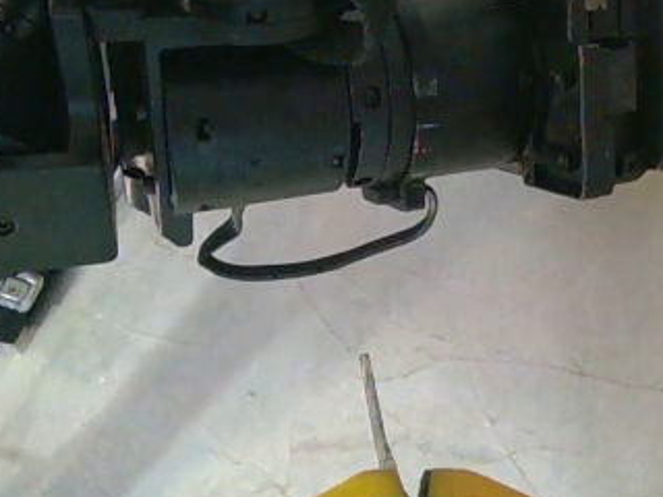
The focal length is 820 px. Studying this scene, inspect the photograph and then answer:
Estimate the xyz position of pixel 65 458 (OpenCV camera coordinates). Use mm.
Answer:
(-153, 122, 493)

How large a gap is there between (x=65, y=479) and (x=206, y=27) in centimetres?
37.6

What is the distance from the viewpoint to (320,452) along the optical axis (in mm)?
358

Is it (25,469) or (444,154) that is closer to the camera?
(444,154)

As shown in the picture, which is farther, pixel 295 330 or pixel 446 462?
pixel 295 330

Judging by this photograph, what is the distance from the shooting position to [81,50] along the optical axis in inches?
6.95

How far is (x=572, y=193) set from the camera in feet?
0.728

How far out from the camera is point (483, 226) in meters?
0.341

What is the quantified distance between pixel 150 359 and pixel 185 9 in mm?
324

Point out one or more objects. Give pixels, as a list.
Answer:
- key (371, 417)

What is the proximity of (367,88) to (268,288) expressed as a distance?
228 millimetres

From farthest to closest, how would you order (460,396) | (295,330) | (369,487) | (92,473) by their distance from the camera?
1. (92,473)
2. (295,330)
3. (460,396)
4. (369,487)

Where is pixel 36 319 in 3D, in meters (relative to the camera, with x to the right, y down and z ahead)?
(-0.202, 0.049, 0.582)

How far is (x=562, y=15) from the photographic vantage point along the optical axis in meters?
0.209

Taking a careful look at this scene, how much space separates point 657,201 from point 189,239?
0.565 feet

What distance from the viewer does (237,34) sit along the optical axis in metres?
0.179

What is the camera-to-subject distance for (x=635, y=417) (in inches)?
10.50

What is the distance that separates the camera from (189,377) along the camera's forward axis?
17.37 inches
